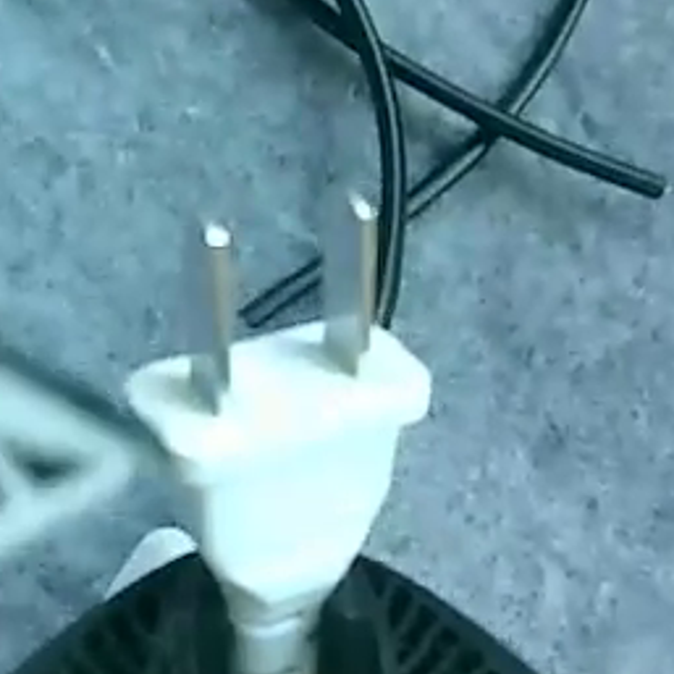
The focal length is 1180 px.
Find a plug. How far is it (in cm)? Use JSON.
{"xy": [276, 423], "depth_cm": 10.2}
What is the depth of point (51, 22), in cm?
16.3
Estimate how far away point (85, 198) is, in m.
0.162
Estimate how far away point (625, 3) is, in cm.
17.3
